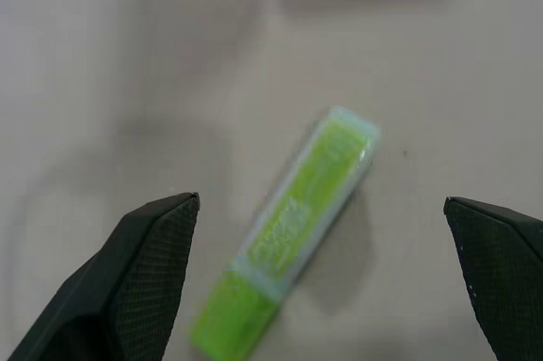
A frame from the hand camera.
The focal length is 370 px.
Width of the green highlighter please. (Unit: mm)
Approximately 27 millimeters.
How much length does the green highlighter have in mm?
About 107 millimeters, I think.
